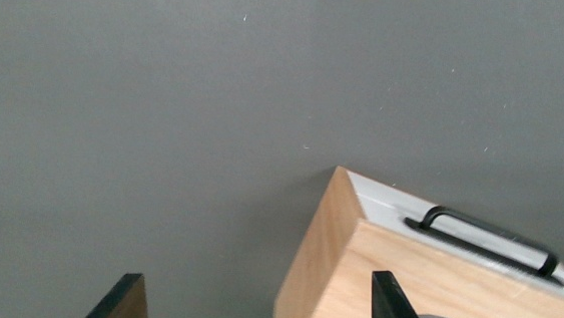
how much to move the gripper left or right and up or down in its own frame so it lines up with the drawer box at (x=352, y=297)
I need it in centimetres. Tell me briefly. Shift 8.1 centimetres right and 11.2 centimetres down.
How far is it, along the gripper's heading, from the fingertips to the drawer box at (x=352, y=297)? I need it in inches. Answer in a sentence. Along the tool axis, the drawer box at (x=352, y=297) sits beyond the tool tip by 9.2 inches.
